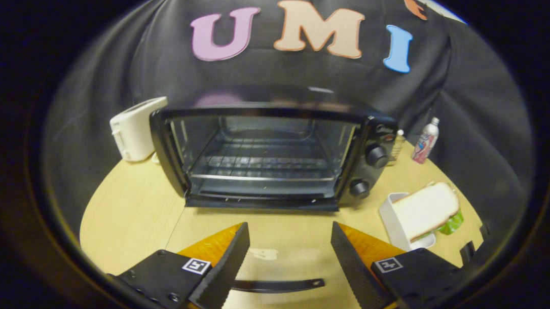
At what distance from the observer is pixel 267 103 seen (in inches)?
6.66

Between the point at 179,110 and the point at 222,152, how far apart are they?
0.175m

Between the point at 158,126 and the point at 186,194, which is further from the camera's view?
the point at 186,194

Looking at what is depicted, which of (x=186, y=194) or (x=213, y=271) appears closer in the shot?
(x=213, y=271)

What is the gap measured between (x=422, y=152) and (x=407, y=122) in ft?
1.345

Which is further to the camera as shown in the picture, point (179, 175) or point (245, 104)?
point (179, 175)

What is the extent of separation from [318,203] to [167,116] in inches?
9.89

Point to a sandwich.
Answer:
(426, 209)

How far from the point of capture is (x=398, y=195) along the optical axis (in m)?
0.237

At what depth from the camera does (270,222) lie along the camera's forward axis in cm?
24.0

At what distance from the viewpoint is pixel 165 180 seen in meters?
0.307

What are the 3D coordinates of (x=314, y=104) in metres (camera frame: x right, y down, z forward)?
(0.044, -0.069, 0.183)

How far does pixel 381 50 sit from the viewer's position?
46.6cm

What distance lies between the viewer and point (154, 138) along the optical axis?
0.553ft

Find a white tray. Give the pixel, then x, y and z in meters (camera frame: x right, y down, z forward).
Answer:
(391, 220), at (0.187, 0.124, 0.203)

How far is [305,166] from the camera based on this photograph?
301 millimetres

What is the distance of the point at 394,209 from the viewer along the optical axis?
203 mm

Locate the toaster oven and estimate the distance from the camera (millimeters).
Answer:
[270, 156], 326 millimeters

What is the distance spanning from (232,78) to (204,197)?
54.1 centimetres

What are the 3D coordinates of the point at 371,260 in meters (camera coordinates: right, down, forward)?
(0.054, 0.072, 0.065)
